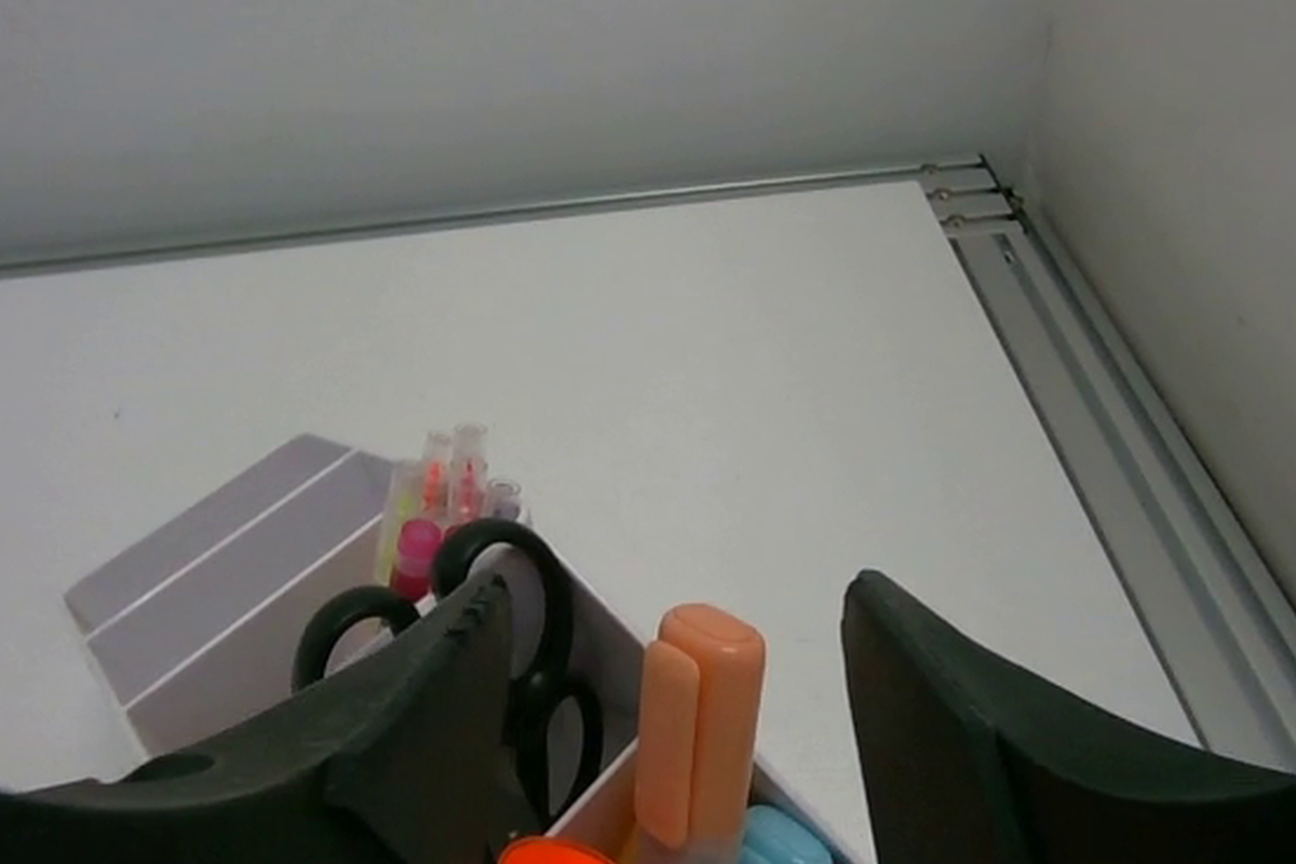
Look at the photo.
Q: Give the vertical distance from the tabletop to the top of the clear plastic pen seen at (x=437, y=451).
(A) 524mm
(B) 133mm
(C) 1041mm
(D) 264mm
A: B
